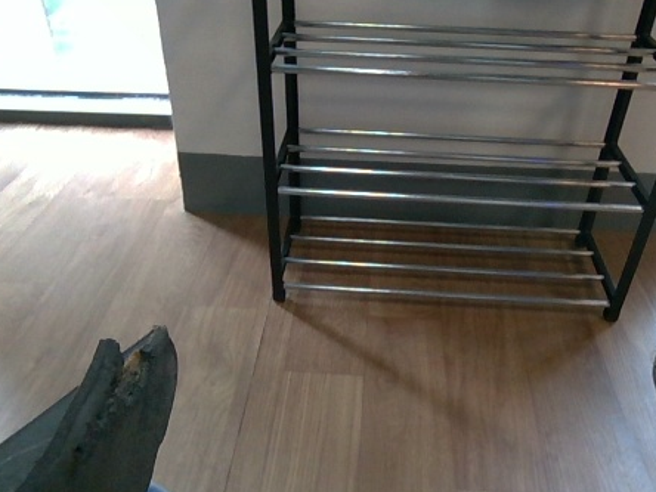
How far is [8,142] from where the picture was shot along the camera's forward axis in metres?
1.297

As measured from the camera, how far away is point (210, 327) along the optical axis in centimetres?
84.7

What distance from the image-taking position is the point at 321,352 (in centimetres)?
81.0

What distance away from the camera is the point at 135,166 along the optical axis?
1.210m

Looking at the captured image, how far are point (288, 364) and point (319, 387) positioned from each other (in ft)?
0.191

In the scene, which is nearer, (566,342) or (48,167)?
(566,342)

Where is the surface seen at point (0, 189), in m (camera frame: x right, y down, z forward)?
(-0.621, -0.107, 1.141)

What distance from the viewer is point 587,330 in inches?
32.57

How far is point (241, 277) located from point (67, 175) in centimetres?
49.0

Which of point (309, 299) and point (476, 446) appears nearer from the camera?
point (476, 446)

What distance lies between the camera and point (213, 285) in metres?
0.920

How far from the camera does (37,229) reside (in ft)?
3.397

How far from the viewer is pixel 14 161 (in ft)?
4.024

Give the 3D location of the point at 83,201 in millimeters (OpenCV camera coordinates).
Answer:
(-449, -82, 1104)

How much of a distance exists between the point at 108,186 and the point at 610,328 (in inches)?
35.96

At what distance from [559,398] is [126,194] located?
82.5 centimetres

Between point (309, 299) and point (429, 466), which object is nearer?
point (429, 466)
